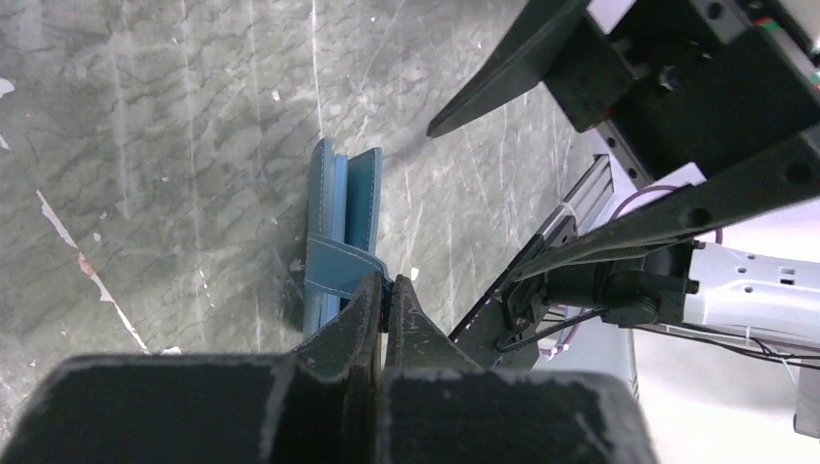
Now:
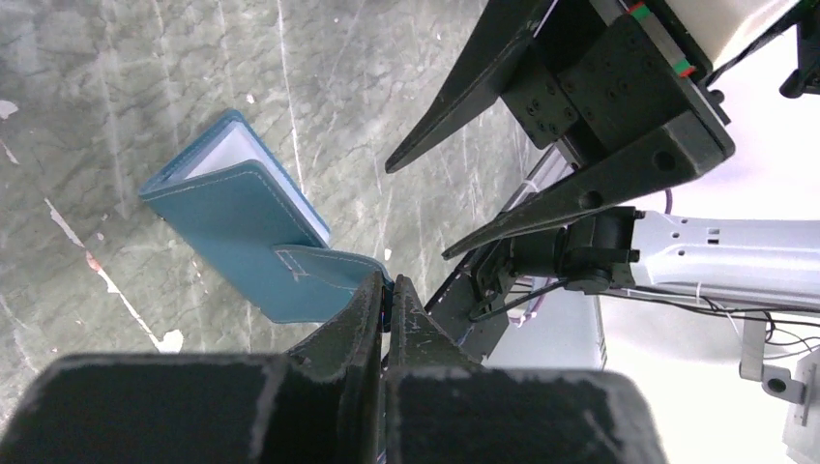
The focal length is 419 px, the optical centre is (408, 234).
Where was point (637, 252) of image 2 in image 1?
[696, 283]
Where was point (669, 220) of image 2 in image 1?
[734, 254]
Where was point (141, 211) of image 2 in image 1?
[145, 211]
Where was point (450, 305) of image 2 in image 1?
[477, 333]
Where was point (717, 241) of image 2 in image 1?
[791, 281]
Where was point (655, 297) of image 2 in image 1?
[698, 335]
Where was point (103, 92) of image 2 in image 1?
[114, 77]
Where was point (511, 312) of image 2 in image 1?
[541, 343]
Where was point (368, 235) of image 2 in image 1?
[395, 252]
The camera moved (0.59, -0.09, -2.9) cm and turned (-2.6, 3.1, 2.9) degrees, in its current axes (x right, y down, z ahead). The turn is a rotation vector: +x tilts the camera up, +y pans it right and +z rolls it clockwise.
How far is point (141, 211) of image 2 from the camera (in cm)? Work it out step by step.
Match in image 1: (145, 211)
Lens distortion: small
With the camera's turn undone = (145, 211) rotated by (2.6, -3.1, -2.9) degrees = (110, 205)
Shift in x = 110 - 141 = -31 px
Pixels from centre = 110 - 408 = -298 px
Depth = (focal length * move right - pixels from centre * move ahead) / shift = (419 * 0.59 - (-298) * (-2.9)) / (-31) = (247.21 - 864.2) / (-31) = -616.99 / (-31) = 19.9 cm
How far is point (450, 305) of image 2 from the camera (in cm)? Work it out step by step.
Match in image 1: (477, 333)
Lens distortion: small
With the camera's turn undone = (477, 333) rotated by (2.6, -3.1, -2.9) degrees = (458, 309)
Shift in x = 458 - 450 = 8 px, too small to triangulate
Depth ~ 42.6 cm
